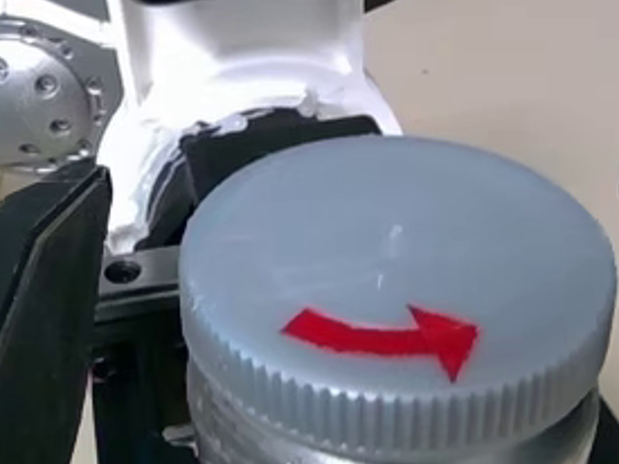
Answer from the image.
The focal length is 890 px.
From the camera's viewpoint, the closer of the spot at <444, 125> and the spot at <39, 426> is the spot at <39, 426>.
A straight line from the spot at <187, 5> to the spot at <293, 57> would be 26 millimetres long.
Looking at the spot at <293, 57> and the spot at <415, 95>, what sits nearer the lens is the spot at <293, 57>.
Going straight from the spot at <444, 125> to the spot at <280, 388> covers 351 millimetres.
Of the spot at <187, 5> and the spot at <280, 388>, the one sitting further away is the spot at <187, 5>.
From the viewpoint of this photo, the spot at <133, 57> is 163 millimetres away.
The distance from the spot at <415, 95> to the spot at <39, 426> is 382 millimetres.
